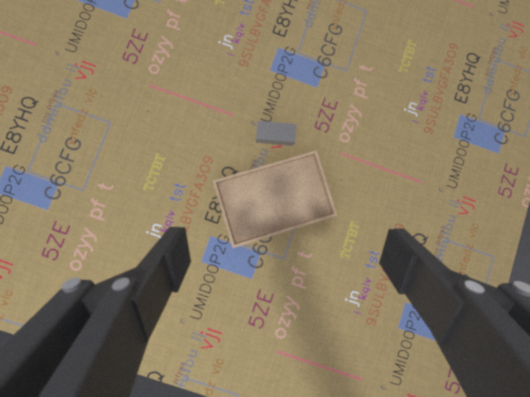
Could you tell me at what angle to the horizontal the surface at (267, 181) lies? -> 0 deg
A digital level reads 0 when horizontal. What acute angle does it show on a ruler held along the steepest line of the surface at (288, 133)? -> 0 deg
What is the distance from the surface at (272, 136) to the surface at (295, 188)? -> 9.9 centimeters
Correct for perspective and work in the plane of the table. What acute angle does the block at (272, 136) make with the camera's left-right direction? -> 4 deg
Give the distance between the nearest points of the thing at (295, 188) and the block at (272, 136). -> 2.4 centimeters
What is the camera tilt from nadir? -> 4 deg
